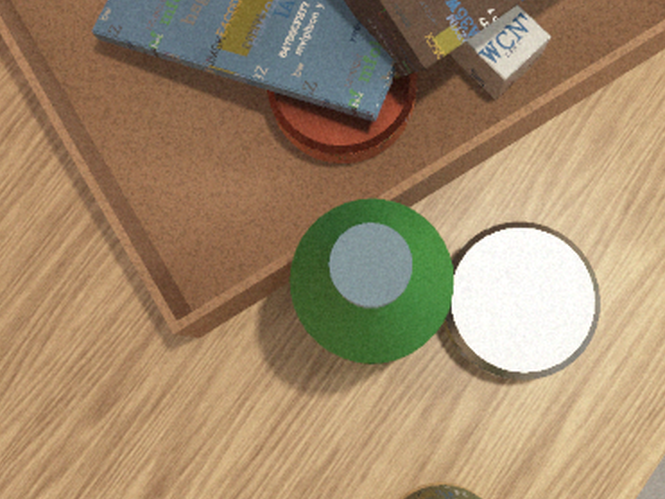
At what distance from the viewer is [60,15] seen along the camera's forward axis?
0.613 m

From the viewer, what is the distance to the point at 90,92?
607 mm

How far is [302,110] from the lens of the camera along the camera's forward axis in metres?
0.564

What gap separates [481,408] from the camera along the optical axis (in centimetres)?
58.0

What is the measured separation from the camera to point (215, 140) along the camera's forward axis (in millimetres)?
600

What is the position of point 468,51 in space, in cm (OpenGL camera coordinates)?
(7.6, 11.1, -56.4)

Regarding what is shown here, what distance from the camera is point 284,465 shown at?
1.906 ft

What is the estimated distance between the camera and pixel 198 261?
0.593m

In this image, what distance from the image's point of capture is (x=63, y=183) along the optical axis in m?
0.604

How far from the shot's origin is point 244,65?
55.0 centimetres
